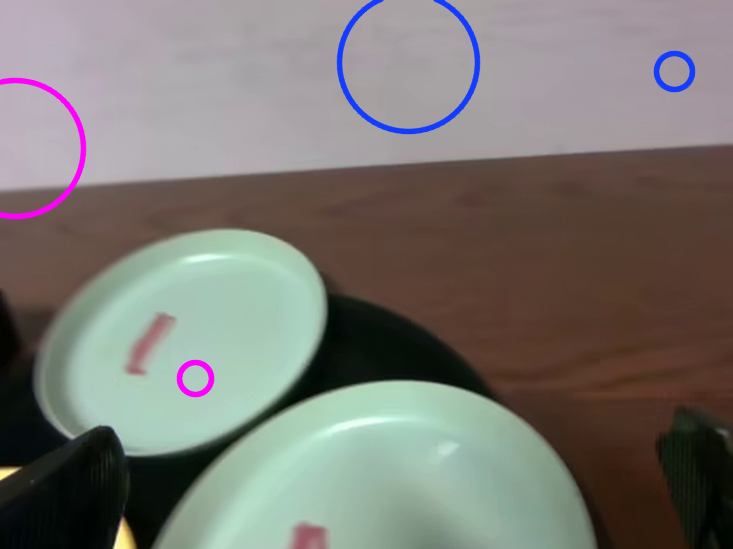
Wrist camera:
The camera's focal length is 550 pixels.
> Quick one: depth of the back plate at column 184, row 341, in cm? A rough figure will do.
~37 cm
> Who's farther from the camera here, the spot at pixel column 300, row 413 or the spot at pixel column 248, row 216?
The spot at pixel column 248, row 216
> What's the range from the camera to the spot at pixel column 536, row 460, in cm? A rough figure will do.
~25 cm
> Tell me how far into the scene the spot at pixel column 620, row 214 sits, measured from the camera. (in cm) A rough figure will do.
~46 cm
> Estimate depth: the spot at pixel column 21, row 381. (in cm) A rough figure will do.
~37 cm
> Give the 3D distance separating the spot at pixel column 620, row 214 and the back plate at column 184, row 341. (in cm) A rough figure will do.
~37 cm
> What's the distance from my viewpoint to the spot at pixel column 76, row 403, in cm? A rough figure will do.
~34 cm
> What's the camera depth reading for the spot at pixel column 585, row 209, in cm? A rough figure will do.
~48 cm
